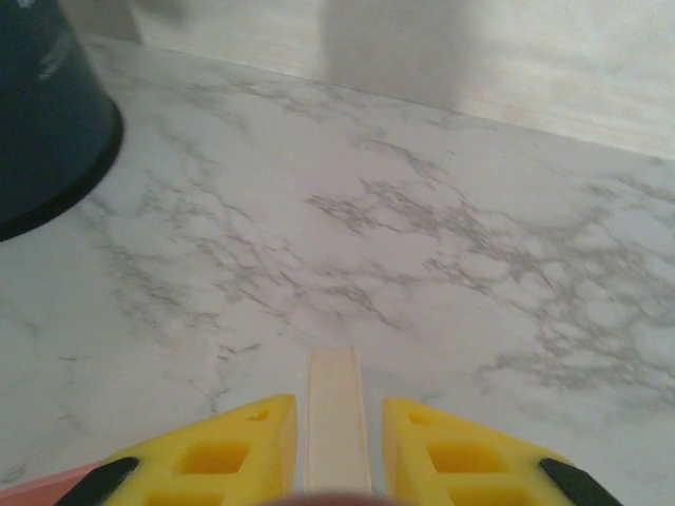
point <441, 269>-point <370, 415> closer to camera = point <370, 415>
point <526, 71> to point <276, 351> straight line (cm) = 33.4
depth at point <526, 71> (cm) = 38.0
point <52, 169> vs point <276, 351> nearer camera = point <276, 351>
